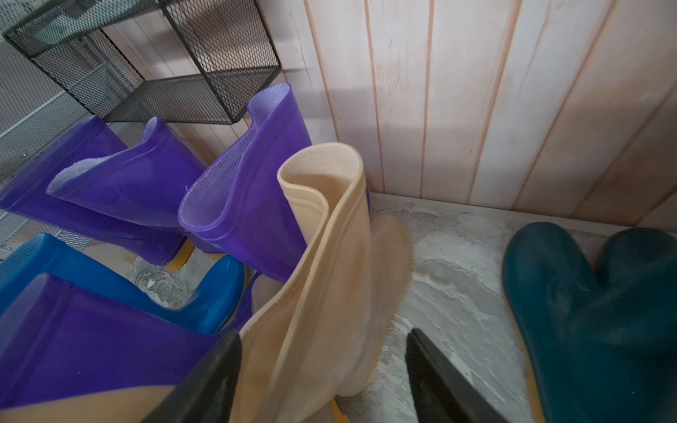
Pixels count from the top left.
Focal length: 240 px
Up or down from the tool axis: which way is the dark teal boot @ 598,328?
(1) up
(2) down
2
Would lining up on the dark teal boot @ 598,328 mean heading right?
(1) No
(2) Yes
2
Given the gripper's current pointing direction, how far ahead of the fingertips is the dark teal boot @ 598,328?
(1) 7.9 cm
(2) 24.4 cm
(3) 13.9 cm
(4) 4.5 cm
1
